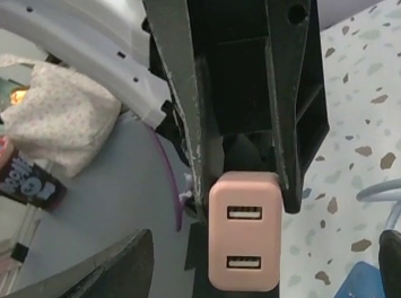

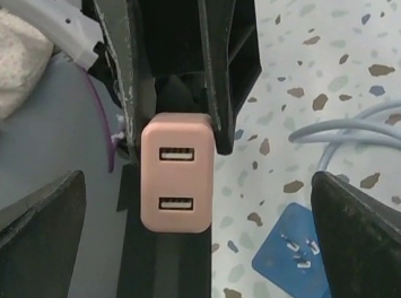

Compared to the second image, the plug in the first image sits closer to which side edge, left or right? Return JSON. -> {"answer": "right"}
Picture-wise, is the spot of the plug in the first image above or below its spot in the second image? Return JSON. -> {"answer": "below"}
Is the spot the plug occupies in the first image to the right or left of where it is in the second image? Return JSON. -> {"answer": "right"}
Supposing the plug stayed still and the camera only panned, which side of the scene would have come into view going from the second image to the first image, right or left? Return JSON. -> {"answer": "left"}
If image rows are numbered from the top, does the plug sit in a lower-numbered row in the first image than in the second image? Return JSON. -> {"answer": "no"}
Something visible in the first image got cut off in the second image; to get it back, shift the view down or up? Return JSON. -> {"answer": "up"}
